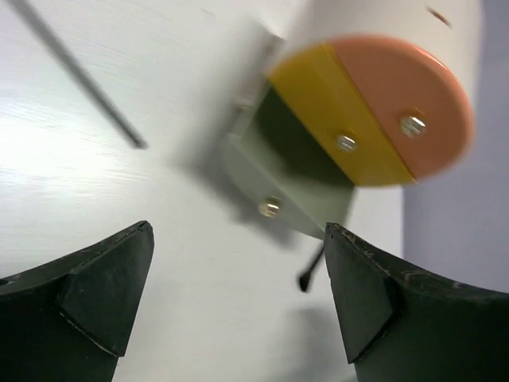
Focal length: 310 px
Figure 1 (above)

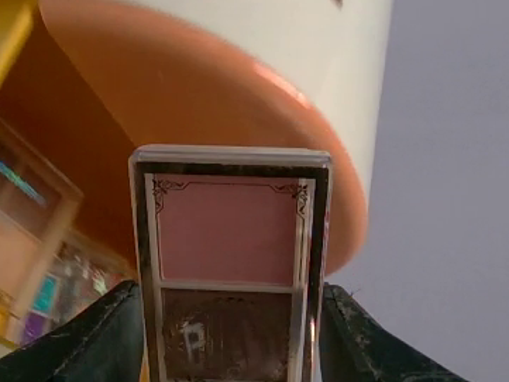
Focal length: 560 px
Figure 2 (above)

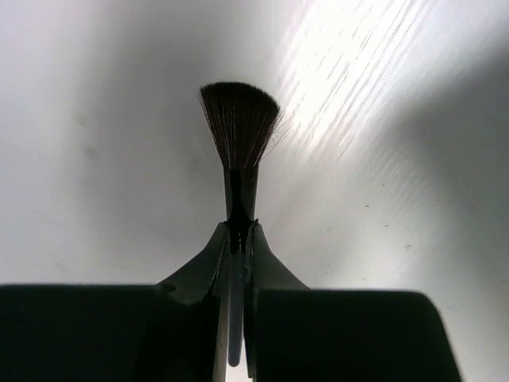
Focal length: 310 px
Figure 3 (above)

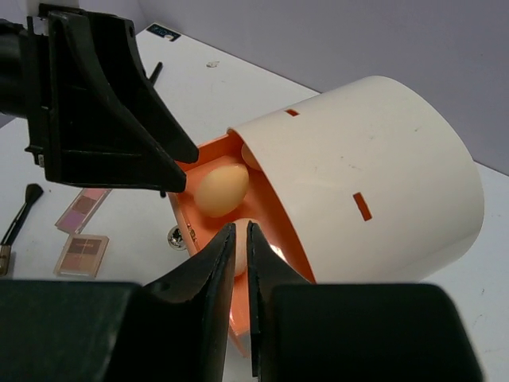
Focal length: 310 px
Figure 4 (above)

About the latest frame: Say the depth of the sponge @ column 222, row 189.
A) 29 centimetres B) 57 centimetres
A)
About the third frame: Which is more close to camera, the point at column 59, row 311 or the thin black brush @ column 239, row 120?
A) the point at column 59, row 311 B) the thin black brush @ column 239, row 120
A)
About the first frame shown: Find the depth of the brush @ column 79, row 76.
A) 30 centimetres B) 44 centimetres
A)
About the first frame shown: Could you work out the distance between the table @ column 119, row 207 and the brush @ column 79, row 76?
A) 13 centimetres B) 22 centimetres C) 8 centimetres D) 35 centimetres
A)
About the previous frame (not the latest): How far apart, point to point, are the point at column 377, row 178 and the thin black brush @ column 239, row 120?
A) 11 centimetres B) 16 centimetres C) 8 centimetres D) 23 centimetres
C)
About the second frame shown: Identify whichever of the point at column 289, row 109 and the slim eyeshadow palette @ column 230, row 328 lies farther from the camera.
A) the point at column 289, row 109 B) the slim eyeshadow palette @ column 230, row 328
A)
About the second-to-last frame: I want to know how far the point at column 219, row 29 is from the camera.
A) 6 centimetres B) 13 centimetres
B)
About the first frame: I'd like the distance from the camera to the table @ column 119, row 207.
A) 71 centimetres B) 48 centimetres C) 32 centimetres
C)
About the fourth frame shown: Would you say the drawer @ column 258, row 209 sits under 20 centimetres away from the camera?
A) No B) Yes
A)
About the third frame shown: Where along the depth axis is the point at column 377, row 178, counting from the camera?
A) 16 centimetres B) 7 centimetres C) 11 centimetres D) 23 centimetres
A)
